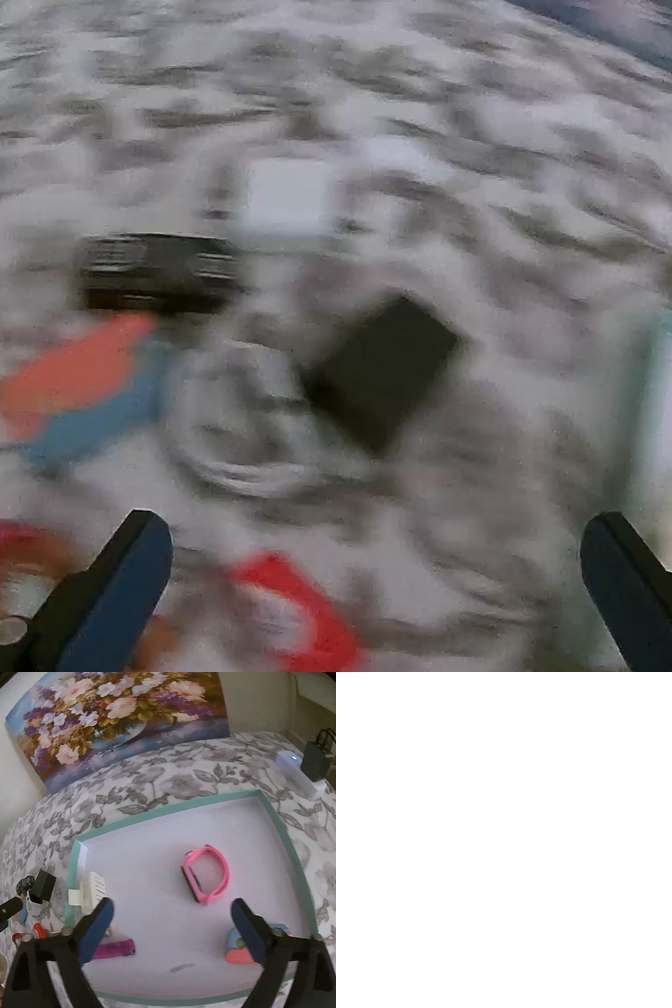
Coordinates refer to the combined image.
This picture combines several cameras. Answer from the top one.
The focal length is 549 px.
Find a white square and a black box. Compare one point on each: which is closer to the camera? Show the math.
White square: at (286, 197), depth ≈ 22.2 cm
Black box: at (380, 371), depth ≈ 19.2 cm
Comparison: 19.2 < 22.2
Closer: black box
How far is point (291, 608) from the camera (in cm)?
16.4
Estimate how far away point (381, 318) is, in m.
0.202
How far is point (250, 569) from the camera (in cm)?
16.7
